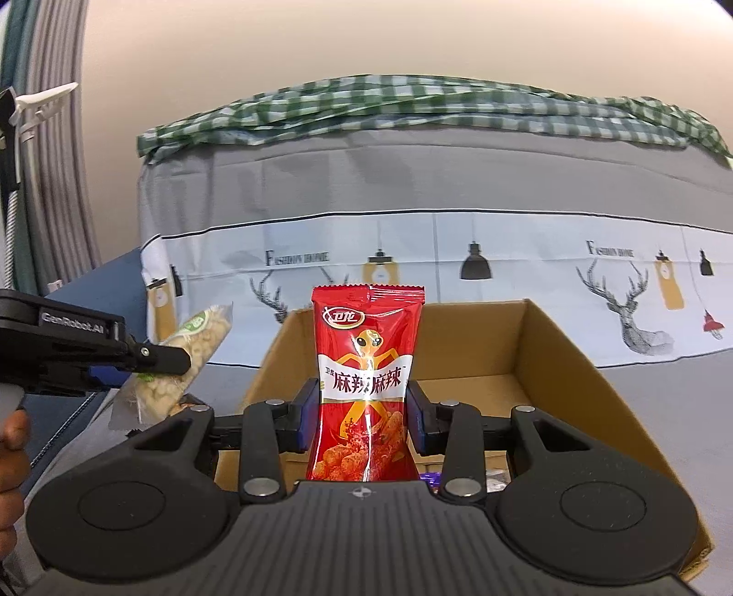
For point [437, 102] and point [477, 444], which is farther from the camera? Answer: Point [437, 102]
From point [548, 286], how far is point [477, 444]? Answer: 57.8 cm
Now find how far point [513, 423] is from point [173, 62]. Answer: 108.3 cm
